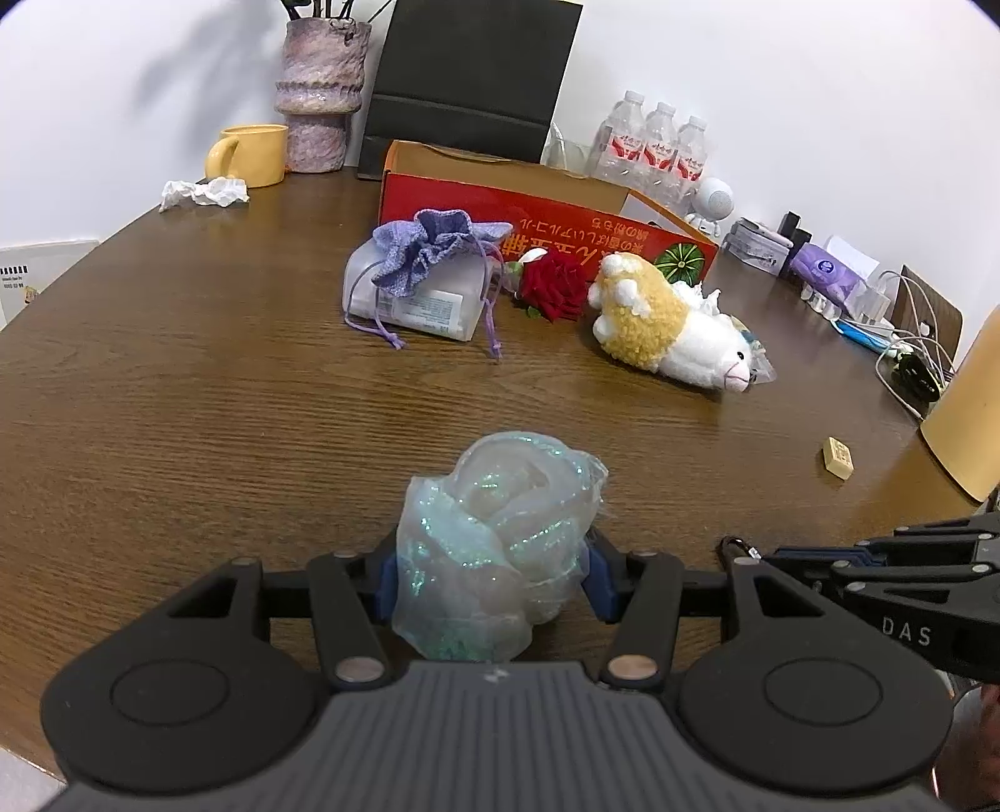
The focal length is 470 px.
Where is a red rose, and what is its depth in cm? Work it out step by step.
Position in the image: (554, 283)
Edge pixels: (521, 279), (587, 293)
Size in the image = √((587 - 521)² + (293 - 279)²) = 67 px
True size ≈ 5.1 cm
Depth = focal length × true size / size in the image = 470 × 5.1 / 67 = 35.8 cm
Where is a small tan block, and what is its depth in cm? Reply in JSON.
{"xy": [838, 463], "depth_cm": 27.7}
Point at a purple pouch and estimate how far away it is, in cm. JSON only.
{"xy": [824, 272], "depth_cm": 64.9}
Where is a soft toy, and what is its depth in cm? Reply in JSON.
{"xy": [650, 325], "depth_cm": 28.3}
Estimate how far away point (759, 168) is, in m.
0.731
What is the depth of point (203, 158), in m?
0.608
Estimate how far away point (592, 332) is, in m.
0.345
